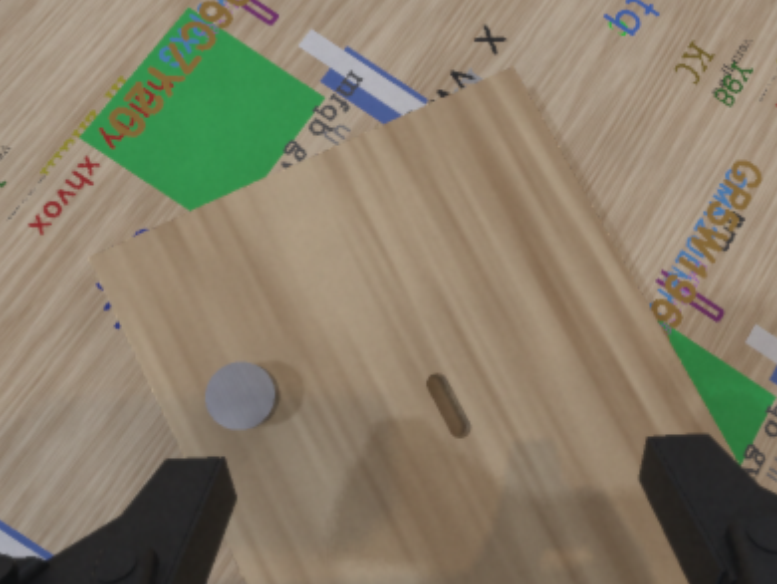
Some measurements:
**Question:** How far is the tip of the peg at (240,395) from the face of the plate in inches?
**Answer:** roughly 0.3 in

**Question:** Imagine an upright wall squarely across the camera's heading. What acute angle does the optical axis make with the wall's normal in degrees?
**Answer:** roughly 78°

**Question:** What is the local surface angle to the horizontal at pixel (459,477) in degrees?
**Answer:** roughly 0°

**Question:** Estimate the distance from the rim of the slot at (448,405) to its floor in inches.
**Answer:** roughly 0.3 in

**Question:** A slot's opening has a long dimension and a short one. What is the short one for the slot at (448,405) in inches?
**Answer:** roughly 0.2 in

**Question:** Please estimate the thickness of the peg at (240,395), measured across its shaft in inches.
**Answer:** roughly 0.6 in

